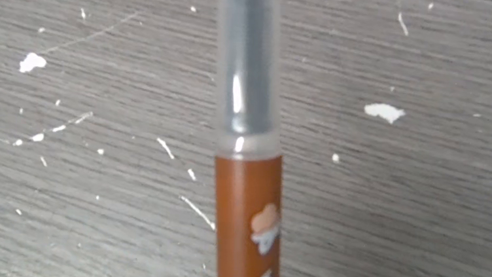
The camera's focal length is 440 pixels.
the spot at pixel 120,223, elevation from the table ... 0 mm
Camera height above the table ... 157 mm
